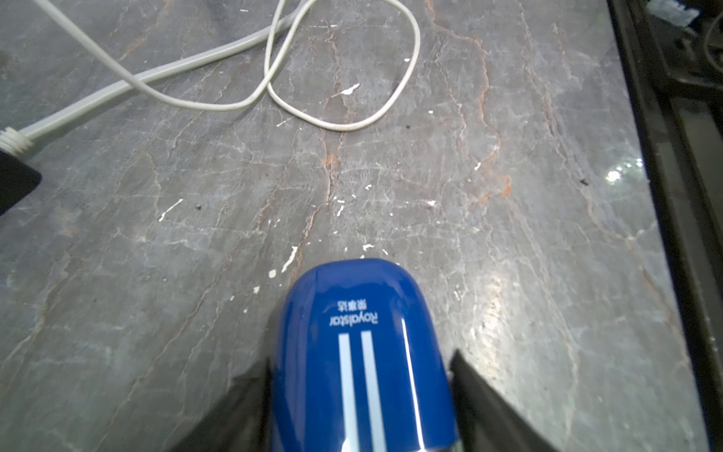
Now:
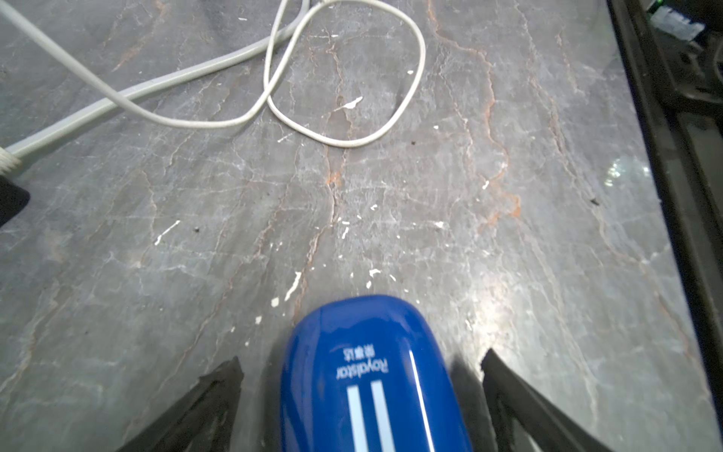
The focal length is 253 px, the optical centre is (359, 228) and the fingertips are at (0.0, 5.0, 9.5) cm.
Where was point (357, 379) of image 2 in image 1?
[348, 328]
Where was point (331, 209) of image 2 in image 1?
[327, 188]
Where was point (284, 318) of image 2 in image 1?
[280, 288]
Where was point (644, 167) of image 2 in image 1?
[634, 149]
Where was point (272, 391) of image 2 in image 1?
[269, 351]
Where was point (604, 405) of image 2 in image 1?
[584, 369]
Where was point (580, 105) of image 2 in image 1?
[573, 90]
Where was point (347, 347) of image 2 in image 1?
[341, 300]
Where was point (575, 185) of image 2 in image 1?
[566, 166]
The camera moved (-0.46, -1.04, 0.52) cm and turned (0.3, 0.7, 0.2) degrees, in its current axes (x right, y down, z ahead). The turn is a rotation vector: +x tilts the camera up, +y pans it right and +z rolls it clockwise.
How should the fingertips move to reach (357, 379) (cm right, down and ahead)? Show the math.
Same point in image 1: (348, 328)
Lens distortion: small
Without the rotation = (348, 328) rotated by (-0.3, -0.7, -0.2) degrees = (345, 330)
Parallax in y = 330 - 379 = -49 px
Pixels from centre = 330 - 228 = 102 px
Depth = (focal length * move down - pixels from centre * move ahead) / parallax = (253 * (-1.04) - 102 * 0.52) / (-49) = (-263.12 - 53.04) / (-49) = -316.16 / (-49) = 6.5 cm
Right of the camera: about -0.1 cm
Down from the camera: about 3.6 cm
From the fingertips = (right, down, depth) - fingertips = (-0.1, 3.6, 6.5) - (0.0, 5.0, 9.5) = (-0.1, -1.4, -3.0) cm
Between the fingers? no
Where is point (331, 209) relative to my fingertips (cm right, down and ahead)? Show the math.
Same point in image 1: (327, 188)
Lens distortion: small, but non-square pixels can throw off triangulation
Estimated depth: about 13.7 cm
Right of the camera = (x - centre x) * depth / focal length = (331 - 359) * 13.7 / 253 = -1.5 cm
Down from the camera = (y - centre y) * depth / focal length = (209 - 228) * 13.7 / 253 = -1.0 cm
From the fingertips = (right, down, depth) - fingertips = (-1.5, -1.0, 13.7) - (0.0, 5.0, 9.5) = (-1.5, -6.0, 4.2) cm
Between the fingers? no
